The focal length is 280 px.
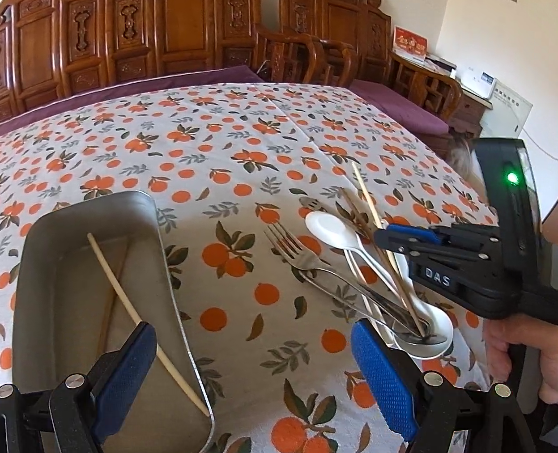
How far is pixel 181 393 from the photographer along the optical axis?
0.501 feet

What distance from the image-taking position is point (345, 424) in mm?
154

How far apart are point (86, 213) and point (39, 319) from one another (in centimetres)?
10.2

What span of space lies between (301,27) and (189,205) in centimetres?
130.6

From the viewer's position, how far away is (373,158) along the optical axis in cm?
42.5

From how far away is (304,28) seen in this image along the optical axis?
3.686 ft

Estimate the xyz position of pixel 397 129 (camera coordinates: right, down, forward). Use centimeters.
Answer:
(27.0, -22.2, 55.8)

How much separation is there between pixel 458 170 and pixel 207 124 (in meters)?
1.692

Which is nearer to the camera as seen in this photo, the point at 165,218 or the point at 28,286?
the point at 28,286

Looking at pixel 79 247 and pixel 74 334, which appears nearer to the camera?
pixel 74 334

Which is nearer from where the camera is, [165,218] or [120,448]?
[120,448]

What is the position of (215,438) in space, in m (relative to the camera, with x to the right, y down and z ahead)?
(-0.038, 0.137, 0.136)

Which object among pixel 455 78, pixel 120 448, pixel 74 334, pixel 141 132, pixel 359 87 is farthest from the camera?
pixel 455 78

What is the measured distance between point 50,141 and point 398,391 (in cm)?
58.3

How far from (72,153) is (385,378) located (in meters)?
0.478

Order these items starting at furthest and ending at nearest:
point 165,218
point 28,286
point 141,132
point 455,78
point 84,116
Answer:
point 455,78 → point 84,116 → point 141,132 → point 165,218 → point 28,286

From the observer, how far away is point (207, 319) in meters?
0.198

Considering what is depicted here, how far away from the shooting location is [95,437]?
44 millimetres

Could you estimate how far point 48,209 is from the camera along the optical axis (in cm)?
24.9

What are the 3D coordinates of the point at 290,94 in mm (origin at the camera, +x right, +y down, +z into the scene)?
(31, -313, 597)

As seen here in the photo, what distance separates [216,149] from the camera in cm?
37.2

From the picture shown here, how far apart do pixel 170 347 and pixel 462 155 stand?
190.1cm

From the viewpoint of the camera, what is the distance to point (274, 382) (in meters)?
0.172
